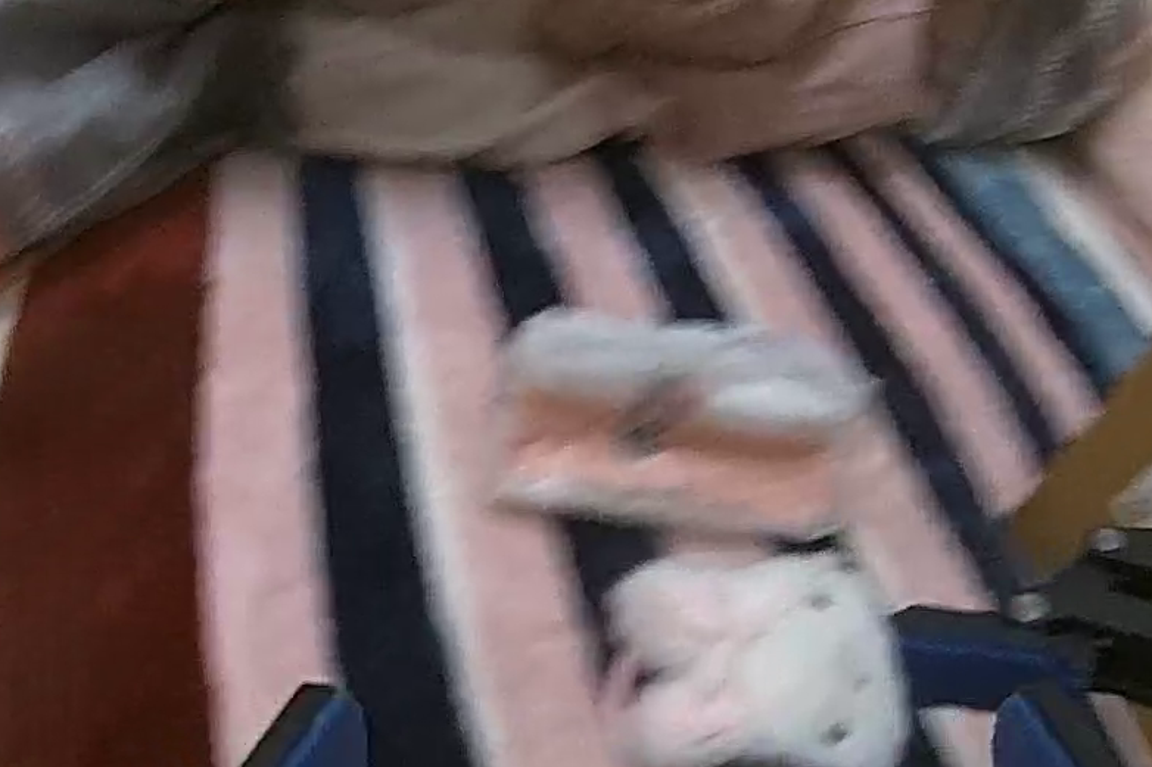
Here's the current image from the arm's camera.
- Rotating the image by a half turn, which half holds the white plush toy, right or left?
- left
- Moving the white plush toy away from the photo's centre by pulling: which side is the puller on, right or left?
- right
